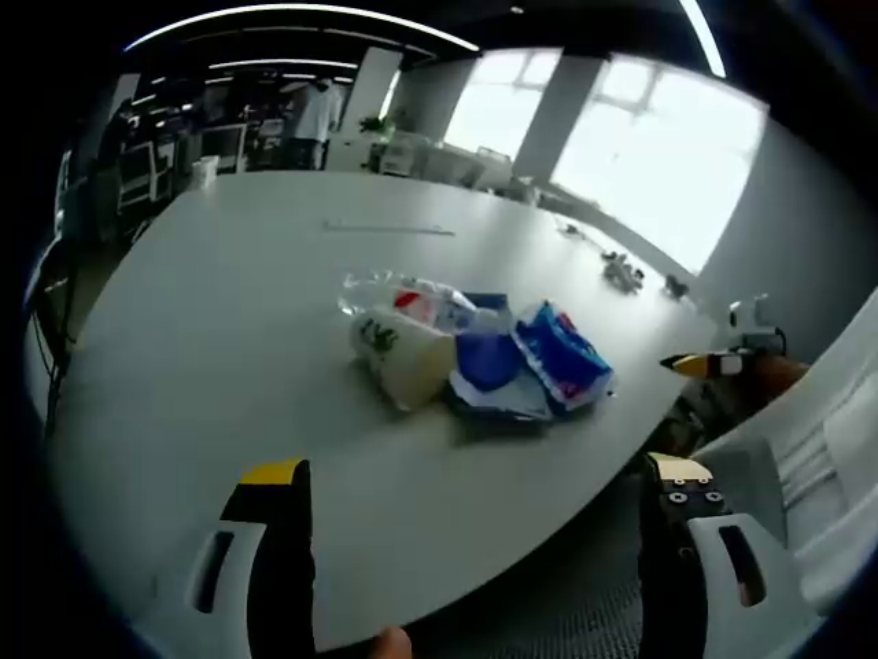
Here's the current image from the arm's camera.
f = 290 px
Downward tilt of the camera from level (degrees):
37°
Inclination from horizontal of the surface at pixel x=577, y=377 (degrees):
54°
